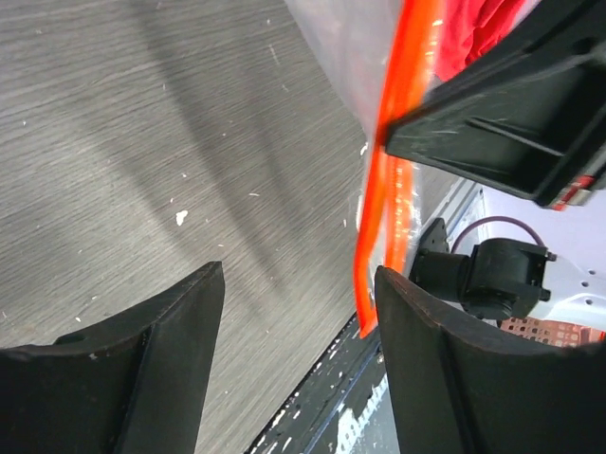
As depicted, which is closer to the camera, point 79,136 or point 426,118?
point 426,118

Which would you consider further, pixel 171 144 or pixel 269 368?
pixel 269 368

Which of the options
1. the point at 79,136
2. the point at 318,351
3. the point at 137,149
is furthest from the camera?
the point at 318,351

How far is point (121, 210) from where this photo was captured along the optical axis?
0.215 meters

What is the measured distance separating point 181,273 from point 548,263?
0.377 meters

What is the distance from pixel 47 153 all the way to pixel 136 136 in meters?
0.048

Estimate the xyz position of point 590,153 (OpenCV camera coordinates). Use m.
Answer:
(0.123, -0.032, 0.157)

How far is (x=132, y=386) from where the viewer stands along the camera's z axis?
0.070 meters

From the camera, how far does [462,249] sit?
62.9cm

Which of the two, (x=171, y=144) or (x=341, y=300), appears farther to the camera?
(x=341, y=300)

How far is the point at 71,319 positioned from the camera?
7.79 inches

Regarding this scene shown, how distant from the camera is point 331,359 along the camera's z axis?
14.84 inches

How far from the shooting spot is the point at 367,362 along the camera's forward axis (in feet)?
1.392

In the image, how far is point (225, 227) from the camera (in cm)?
27.1

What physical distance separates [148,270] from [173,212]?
0.039m

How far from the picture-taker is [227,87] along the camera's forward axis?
0.874 ft

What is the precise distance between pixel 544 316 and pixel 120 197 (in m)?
0.416

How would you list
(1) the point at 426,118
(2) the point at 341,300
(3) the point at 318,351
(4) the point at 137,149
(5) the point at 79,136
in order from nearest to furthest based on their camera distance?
(1) the point at 426,118, (5) the point at 79,136, (4) the point at 137,149, (3) the point at 318,351, (2) the point at 341,300

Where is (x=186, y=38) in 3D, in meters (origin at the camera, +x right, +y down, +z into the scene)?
(-0.076, -0.123, 0.241)

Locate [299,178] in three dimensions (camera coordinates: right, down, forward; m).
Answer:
(-0.003, -0.042, 0.328)

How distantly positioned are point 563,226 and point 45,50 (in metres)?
0.775

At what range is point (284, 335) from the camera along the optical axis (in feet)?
1.061

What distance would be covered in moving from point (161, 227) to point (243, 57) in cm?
14.0
